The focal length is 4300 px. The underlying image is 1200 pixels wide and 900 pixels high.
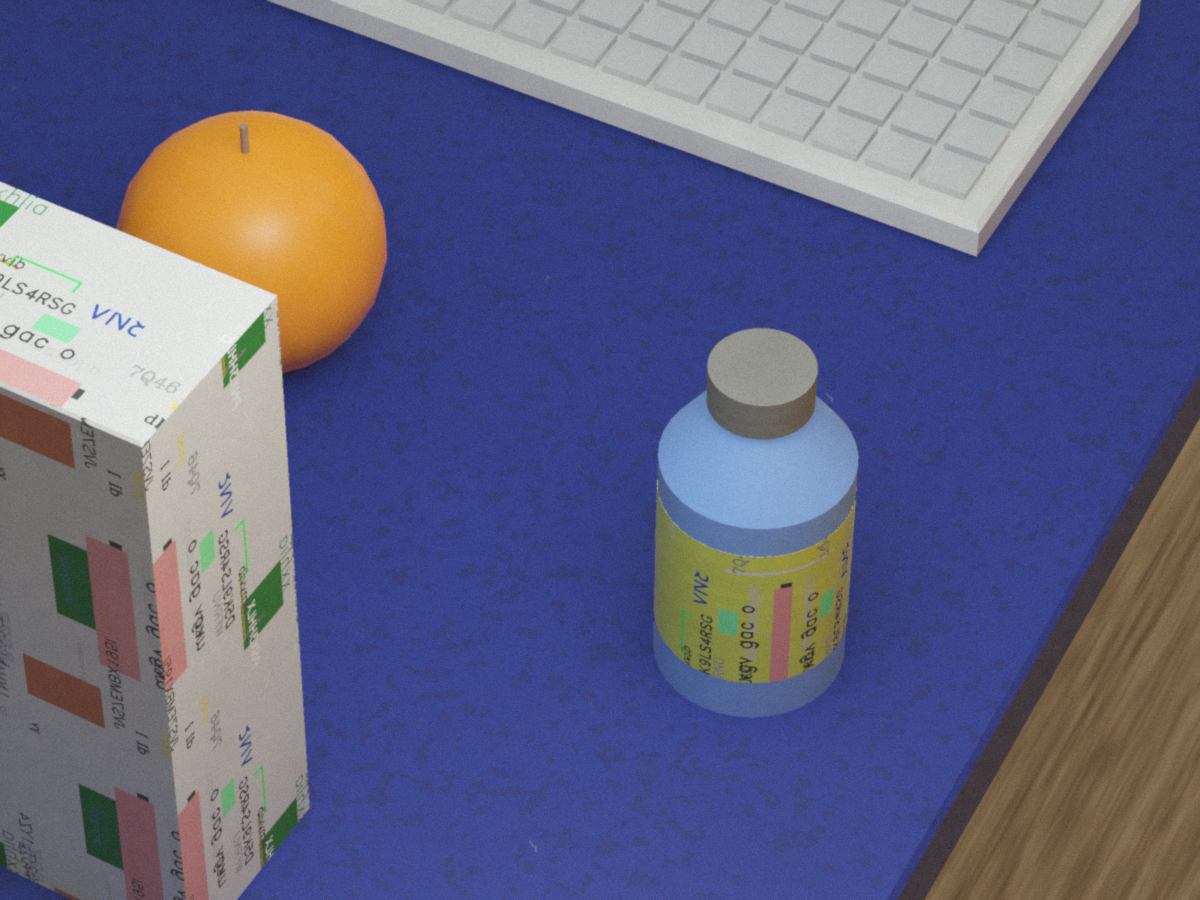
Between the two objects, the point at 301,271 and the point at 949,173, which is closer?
the point at 301,271

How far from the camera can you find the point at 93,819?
115.0 centimetres

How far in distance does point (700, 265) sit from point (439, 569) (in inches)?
6.03

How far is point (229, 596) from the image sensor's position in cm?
110.5

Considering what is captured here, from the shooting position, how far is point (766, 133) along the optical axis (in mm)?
1386

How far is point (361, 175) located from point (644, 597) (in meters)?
0.157

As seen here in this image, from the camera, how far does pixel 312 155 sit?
129.0 cm

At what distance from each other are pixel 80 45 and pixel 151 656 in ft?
1.318

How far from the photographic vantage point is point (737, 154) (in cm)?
138.7

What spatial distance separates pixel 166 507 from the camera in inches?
41.42

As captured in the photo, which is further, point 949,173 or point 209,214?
point 949,173

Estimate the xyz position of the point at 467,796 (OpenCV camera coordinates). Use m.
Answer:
(-0.037, 0.098, 1.211)

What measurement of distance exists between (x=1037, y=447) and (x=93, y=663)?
1.114ft

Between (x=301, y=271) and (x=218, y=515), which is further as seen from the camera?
(x=301, y=271)

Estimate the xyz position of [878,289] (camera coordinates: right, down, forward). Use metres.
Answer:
(0.088, -0.051, 1.356)

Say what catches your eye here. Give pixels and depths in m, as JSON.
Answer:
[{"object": "bottle", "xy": [754, 532], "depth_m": 1.177}]

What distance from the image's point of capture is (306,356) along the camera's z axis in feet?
4.263

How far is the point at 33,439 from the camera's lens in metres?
1.048
